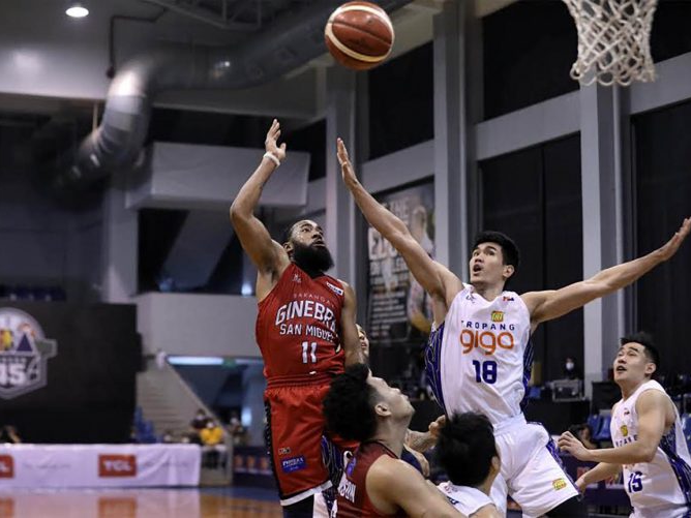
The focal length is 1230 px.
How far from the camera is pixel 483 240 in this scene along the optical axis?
6686 millimetres

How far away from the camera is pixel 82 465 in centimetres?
2219

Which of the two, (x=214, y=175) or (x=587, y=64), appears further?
(x=214, y=175)

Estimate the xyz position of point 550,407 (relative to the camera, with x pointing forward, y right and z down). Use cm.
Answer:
(1773, 295, 214)

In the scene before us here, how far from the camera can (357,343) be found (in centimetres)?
663

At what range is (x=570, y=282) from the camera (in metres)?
19.9

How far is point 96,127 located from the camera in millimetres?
26779

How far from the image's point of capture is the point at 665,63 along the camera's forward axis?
18.5 meters

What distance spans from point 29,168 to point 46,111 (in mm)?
4624

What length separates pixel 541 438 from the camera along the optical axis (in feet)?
21.4

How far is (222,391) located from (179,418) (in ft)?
21.1

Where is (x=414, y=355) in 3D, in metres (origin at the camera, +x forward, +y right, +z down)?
(23.44, 1.31, 1.83)

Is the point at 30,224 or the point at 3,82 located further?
the point at 30,224

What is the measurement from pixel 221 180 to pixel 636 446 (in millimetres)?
21661

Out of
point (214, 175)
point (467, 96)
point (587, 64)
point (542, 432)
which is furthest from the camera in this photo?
point (214, 175)

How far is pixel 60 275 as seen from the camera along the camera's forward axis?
33.5 meters

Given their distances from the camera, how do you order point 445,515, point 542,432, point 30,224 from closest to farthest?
point 445,515
point 542,432
point 30,224

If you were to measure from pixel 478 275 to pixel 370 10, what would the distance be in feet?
9.81

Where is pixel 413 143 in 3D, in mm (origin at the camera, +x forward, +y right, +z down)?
(24708, 1356, -2319)

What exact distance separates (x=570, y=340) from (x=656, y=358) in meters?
12.8

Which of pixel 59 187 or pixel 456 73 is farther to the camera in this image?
pixel 59 187

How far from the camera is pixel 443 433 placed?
15.7ft

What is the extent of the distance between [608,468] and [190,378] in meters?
25.9
